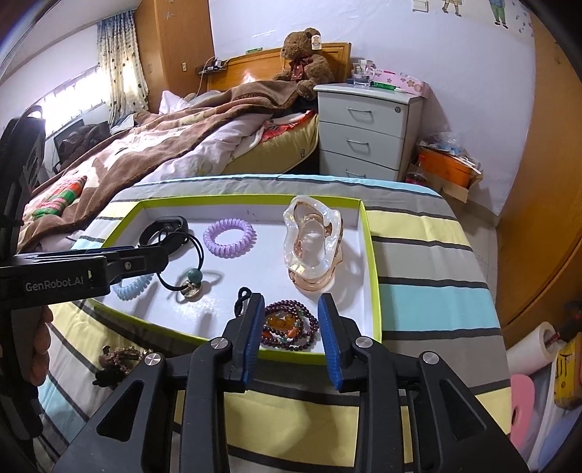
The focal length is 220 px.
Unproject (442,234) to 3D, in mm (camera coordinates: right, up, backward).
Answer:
(173, 12, -210)

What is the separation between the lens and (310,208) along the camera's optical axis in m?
0.196

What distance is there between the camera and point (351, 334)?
0.276 ft

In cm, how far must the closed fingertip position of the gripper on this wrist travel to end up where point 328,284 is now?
4.5

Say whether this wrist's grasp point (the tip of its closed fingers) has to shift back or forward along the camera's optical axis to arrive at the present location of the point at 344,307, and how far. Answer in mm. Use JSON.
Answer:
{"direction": "forward", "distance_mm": 33}

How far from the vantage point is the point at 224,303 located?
0.170m

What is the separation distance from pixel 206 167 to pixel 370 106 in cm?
62.2

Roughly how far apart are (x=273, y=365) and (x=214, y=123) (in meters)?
0.782

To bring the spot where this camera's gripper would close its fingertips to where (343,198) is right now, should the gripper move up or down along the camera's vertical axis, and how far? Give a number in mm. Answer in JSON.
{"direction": "up", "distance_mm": 81}

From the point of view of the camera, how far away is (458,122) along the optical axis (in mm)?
763

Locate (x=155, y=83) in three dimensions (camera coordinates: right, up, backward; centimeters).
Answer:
(-130.7, 158.2, -146.8)

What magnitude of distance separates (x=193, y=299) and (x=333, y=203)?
157 millimetres

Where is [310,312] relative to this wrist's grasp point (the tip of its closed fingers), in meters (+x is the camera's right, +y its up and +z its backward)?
(0.014, -0.014, -0.031)

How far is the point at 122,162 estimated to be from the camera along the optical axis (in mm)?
578

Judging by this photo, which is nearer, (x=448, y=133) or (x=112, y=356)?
(x=112, y=356)

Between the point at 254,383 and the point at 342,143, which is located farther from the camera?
the point at 342,143

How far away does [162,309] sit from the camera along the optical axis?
166mm

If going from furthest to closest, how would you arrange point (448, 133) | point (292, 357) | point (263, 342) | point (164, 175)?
point (448, 133) > point (164, 175) > point (263, 342) > point (292, 357)

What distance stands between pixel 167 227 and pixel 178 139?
2.392 ft

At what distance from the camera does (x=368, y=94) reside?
0.652 meters

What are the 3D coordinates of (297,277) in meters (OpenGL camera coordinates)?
(0.005, -0.023, -0.155)

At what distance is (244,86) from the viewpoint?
905mm

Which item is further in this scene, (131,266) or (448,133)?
(448,133)

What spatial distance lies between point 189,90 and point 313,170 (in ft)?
5.054

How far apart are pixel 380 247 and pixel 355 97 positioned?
759 mm

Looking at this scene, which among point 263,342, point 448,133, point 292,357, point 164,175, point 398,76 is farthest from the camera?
point 448,133

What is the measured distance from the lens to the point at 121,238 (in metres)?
0.215
